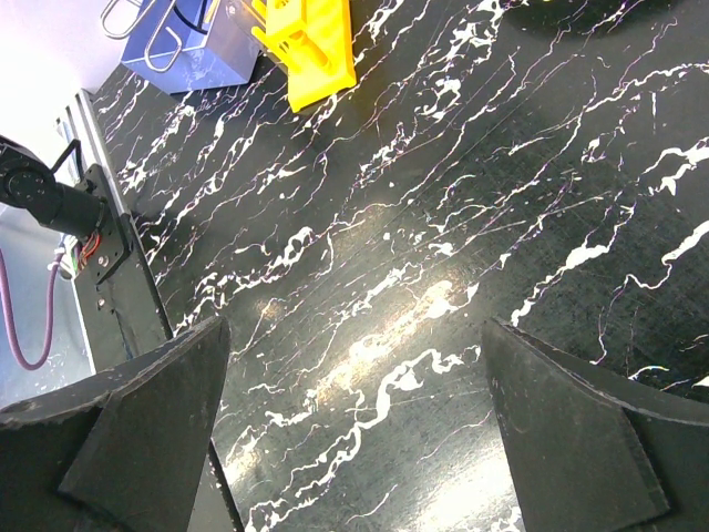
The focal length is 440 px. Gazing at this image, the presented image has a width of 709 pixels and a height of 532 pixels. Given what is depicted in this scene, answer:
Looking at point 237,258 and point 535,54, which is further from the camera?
point 237,258

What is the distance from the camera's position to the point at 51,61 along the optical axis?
2.323 ft

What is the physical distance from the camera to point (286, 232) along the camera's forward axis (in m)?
0.438

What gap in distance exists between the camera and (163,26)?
582 millimetres

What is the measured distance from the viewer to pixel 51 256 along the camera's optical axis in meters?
0.660

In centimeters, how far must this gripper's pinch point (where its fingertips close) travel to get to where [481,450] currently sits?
20.3

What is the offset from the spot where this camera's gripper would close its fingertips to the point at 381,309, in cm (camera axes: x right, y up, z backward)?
(2.1, -1.3, -21.5)

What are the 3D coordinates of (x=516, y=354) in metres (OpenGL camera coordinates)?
(0.042, -0.022, -0.115)

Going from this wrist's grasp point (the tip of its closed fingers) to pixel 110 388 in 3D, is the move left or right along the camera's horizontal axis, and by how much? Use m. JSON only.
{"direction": "left", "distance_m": 0.048}

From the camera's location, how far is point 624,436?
0.069 m

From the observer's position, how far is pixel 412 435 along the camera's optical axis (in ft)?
1.067

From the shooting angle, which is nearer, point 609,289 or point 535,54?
point 609,289

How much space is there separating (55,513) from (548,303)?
29.7cm

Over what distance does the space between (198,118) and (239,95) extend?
71 mm

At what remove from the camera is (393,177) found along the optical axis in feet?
1.286

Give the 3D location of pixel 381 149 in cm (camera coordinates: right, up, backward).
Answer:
(2.1, 11.4, -40.6)

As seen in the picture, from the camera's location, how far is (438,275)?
1.141 feet

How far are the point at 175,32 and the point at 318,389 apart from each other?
514 millimetres

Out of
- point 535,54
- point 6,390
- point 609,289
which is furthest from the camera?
point 6,390

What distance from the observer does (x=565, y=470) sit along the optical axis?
88 millimetres

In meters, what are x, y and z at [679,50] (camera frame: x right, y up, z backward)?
(0.225, 0.155, -0.302)

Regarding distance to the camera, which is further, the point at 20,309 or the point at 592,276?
the point at 20,309

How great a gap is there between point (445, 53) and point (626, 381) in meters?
0.383

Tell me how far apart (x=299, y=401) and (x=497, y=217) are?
8.96 inches

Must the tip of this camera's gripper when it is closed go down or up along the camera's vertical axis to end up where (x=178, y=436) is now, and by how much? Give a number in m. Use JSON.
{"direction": "down", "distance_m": 0.022}

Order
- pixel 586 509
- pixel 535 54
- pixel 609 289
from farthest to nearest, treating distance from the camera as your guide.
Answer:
pixel 535 54, pixel 609 289, pixel 586 509

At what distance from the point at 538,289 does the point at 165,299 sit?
405mm
